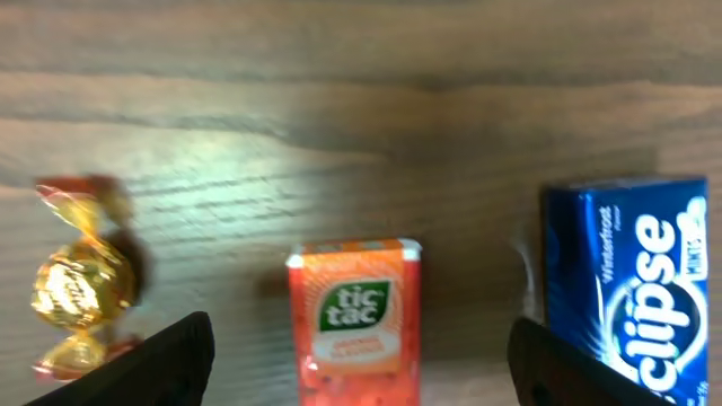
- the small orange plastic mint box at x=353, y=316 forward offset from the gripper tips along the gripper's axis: 0.010 metres.
